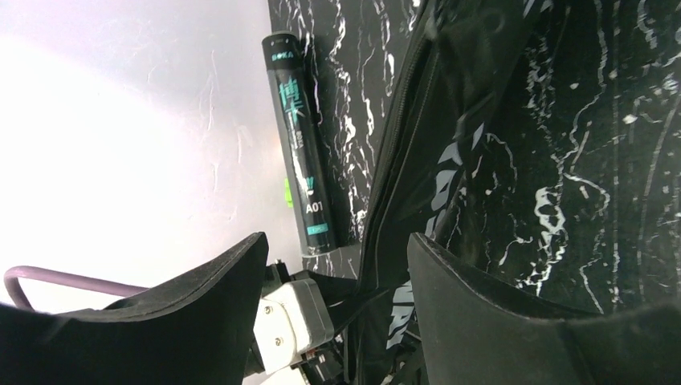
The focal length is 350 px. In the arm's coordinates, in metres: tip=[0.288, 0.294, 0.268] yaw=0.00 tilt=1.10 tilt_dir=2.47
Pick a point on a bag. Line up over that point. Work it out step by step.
Bag: at (457, 90)
Where the gripper would land: (598, 175)
Offset right in the image ≈ -0.008 m
Offset up in the image ≈ 0.064 m
Image right, in the arm's axes = (cos(yaw), sin(yaw)) = (cos(0.00), sin(0.00)) = (1.000, 0.000)
Image up, in the arm's axes = (-sin(yaw), cos(yaw)) = (0.000, 1.000)
Move = offset right × image right + offset up × image up = -0.008 × (1.000, 0.000) + 0.064 × (0.000, 1.000) = (-0.008, 0.064) m
New position = tip + move = (0.288, 0.294) + (-0.008, 0.064) = (0.280, 0.358) m
Length of the move = √((-0.008)² + 0.064²) = 0.064 m
Lined up before moving (within 0.02 m)? 0.064 ≥ 0.02, so no
